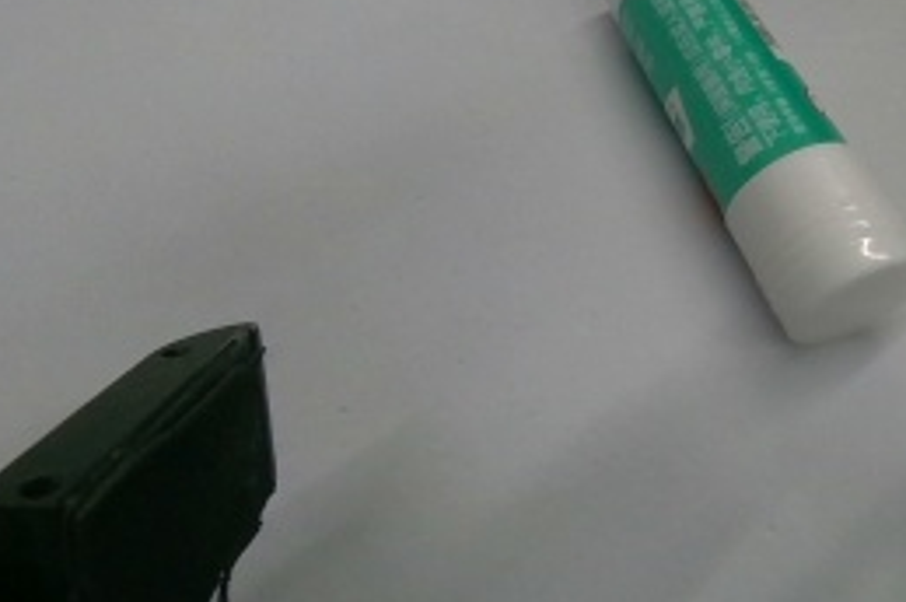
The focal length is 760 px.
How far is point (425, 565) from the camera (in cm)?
11.6
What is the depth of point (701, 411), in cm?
13.2
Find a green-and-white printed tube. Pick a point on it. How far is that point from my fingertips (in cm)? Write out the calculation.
Where the fingertips would meet: pixel (593, 358), depth ~ 11.4 cm
Green-and-white printed tube: pixel (834, 257), depth ~ 12.3 cm
Ahead = object depth - fingertip depth = 12.3 - 11.4 = 0.9 cm
Right of the fingertips ~ 4.0 cm
Down from the fingertips ~ -1.6 cm
Distance = sqrt(ahead**2 + right**2 + down**2) = sqrt(0.9**2 + 4.0**2 + (-1.6)**2) = 4.4 cm
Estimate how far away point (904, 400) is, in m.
0.135
